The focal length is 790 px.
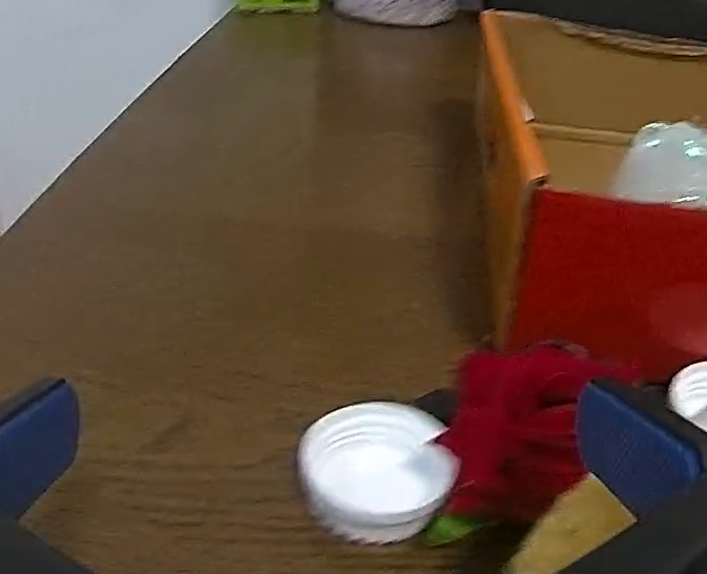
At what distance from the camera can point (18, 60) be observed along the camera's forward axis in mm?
833

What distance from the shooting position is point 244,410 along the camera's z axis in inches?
9.79

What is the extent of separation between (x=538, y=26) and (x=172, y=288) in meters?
0.254

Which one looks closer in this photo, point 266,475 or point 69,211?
point 266,475

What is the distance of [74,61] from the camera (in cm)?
82.6

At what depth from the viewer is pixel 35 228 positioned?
13.03 inches

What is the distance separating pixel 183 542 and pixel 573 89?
341 millimetres

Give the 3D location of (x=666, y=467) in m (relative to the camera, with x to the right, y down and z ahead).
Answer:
(0.046, 0.028, 0.109)

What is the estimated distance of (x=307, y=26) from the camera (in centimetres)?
62.8

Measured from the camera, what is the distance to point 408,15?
2.117 feet

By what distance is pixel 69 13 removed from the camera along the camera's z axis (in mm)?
796

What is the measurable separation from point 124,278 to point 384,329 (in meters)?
0.105

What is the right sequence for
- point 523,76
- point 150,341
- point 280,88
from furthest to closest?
1. point 280,88
2. point 523,76
3. point 150,341

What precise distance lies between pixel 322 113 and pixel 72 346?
0.830 feet

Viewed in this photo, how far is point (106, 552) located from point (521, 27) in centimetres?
34.8

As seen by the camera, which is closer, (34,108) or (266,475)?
(266,475)

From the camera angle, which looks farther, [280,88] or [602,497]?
[280,88]

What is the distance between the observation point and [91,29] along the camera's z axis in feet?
2.632

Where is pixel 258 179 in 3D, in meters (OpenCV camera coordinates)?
(-0.047, -0.053, 0.387)

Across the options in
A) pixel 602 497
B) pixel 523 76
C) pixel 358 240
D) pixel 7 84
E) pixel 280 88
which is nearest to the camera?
pixel 602 497

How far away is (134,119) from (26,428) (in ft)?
1.158

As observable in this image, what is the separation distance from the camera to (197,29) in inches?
31.03

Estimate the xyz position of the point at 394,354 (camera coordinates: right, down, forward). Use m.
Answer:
(0.014, 0.024, 0.276)
